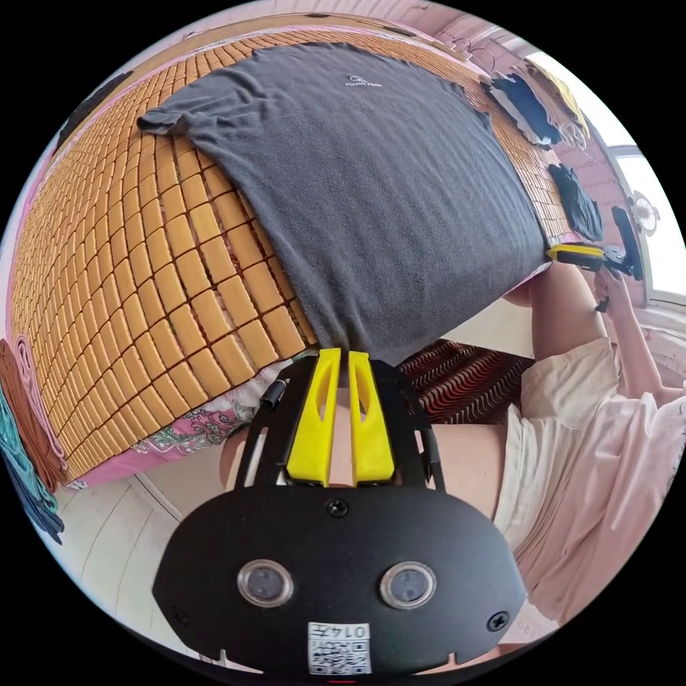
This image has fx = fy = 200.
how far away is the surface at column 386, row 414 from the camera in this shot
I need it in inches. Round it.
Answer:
3 in.
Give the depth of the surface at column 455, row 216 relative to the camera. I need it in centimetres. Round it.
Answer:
It's 16 cm away.
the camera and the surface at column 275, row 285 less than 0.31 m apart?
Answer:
yep
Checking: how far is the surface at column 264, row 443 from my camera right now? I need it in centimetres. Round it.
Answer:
7 cm, roughly.
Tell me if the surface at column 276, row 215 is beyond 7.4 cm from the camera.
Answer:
yep
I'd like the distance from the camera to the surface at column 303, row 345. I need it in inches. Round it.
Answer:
Maybe 6 in.
